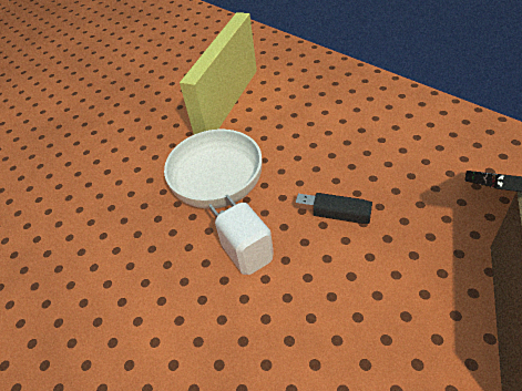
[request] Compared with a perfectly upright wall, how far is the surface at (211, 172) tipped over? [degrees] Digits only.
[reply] 90
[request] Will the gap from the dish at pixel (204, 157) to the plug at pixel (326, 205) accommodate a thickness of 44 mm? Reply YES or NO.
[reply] NO
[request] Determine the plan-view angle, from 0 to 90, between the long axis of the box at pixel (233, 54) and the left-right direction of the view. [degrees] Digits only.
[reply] 68
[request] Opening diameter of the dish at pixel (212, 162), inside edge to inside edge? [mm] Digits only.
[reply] 67
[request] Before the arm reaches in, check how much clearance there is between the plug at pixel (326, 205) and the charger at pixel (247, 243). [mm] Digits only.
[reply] 33
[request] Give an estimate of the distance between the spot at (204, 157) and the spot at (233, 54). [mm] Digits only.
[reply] 91
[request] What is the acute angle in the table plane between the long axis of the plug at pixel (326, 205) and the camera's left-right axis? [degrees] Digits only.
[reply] 16
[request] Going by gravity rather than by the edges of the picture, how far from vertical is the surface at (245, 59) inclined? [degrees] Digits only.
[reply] 0
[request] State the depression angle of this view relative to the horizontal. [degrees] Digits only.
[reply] 49
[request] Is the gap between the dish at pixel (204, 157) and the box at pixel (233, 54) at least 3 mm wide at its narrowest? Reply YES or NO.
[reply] YES
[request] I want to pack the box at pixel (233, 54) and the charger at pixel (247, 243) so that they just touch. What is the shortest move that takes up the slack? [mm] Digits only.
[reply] 79
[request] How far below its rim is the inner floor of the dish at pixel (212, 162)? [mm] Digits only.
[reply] 15
